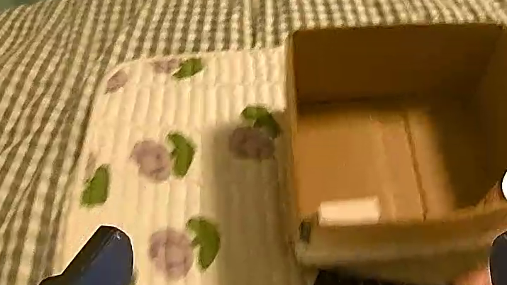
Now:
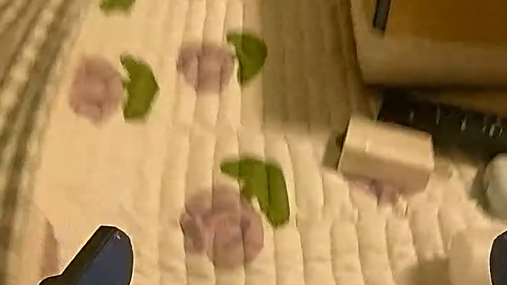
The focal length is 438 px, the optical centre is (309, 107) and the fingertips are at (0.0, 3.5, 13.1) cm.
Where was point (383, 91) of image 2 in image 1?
[316, 270]
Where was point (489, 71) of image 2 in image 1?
[402, 256]
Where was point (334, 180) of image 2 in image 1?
out of view
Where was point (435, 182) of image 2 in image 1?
out of view
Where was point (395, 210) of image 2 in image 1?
out of view
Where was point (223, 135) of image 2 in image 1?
out of view
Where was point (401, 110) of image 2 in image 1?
out of view
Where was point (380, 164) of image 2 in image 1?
out of view
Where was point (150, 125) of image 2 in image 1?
out of view
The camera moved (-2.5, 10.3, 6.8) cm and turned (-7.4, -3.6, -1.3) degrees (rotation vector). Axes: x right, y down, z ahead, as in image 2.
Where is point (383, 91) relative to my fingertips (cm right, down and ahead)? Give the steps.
Same point in image 1: (316, 270)
Lens distortion: too large to triangulate
Estimated depth ~ 30.1 cm
Right of the camera = (x - centre x) * depth / focal length = (383 - 309) * 30.1 / 438 = 5.1 cm
Down from the camera = (y - centre y) * depth / focal length = (91 - 107) * 30.1 / 438 = -1.1 cm
From the fingertips = (right, down, depth) - fingertips = (5.1, -1.1, 30.1) - (0.0, 3.5, 13.1) = (5.1, -4.6, 17.0) cm
Would the fingertips close on that exact spot? no
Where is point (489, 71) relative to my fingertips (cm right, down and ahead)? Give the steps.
Same point in image 1: (402, 256)
Lens distortion: too large to triangulate
Estimated depth ~ 27.1 cm
Right of the camera ~ 11.9 cm
Down from the camera ~ -2.4 cm
From the fingertips = (right, down, depth) - fingertips = (11.9, -2.4, 27.1) - (0.0, 3.5, 13.1) = (11.9, -5.9, 14.0) cm
Would the fingertips close on that exact spot? no
